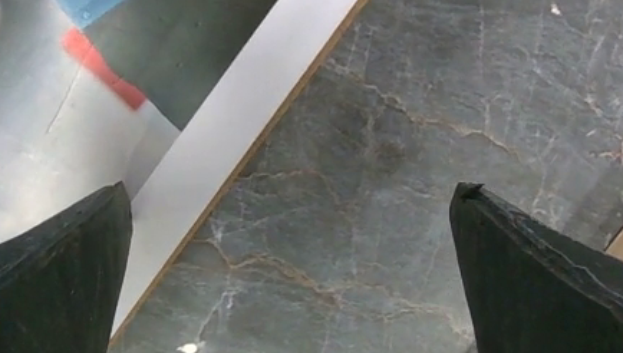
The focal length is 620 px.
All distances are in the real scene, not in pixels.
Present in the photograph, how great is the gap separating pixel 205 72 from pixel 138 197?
36 millimetres

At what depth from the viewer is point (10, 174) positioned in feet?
0.503

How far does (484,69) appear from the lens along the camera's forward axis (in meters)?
0.169

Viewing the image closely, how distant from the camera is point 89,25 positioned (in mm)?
149

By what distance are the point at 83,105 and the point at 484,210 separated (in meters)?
0.099

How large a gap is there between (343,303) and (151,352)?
0.054 metres

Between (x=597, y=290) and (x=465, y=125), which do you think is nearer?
(x=597, y=290)

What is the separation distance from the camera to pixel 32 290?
9.4 centimetres

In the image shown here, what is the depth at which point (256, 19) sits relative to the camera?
15.5 centimetres

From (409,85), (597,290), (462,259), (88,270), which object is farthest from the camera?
(409,85)

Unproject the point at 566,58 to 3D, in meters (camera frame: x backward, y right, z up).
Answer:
(-0.171, 0.071, 0.033)

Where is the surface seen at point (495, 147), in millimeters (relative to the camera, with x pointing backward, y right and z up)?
(-173, 51, 8)

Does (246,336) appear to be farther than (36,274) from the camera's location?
Yes

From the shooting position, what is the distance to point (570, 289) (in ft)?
0.288

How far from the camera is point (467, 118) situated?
0.559ft

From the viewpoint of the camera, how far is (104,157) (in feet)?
0.514

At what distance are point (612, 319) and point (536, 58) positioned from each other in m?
0.109

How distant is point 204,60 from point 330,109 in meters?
0.035

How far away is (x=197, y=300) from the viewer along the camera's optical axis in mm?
169

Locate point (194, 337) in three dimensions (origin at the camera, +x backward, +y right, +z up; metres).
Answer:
(-0.171, -0.032, -0.043)

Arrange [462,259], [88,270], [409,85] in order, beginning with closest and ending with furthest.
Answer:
[88,270] → [462,259] → [409,85]

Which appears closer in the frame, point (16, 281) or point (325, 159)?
point (16, 281)

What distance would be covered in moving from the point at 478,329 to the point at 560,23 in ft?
0.291
